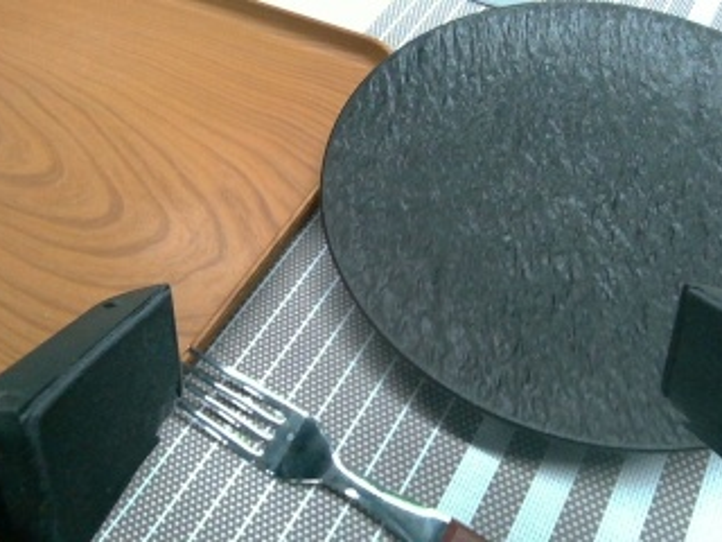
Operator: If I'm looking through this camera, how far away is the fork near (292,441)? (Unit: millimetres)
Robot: Approximately 170 millimetres.
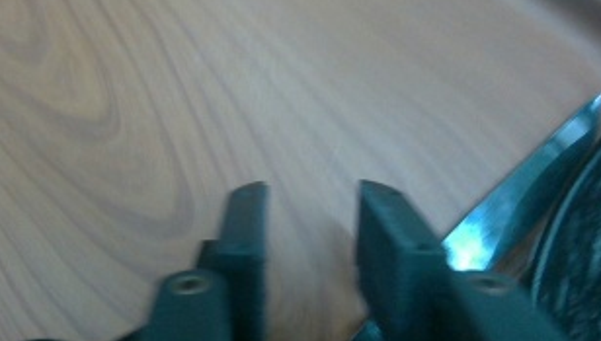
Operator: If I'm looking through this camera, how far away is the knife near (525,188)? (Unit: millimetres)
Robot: Approximately 134 millimetres.
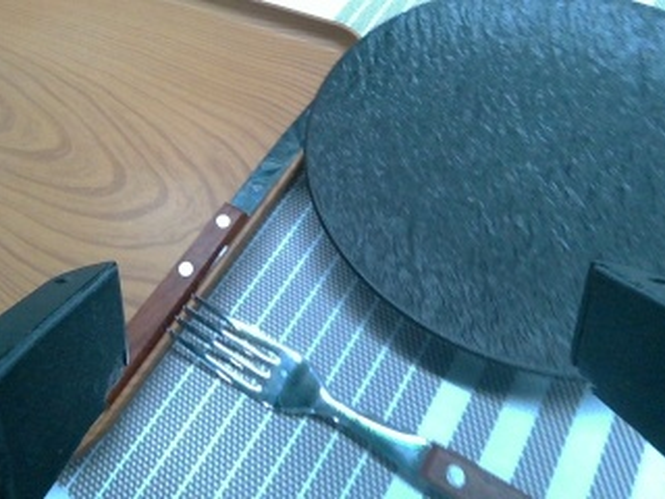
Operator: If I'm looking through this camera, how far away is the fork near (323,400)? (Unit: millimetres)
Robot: Approximately 173 millimetres.
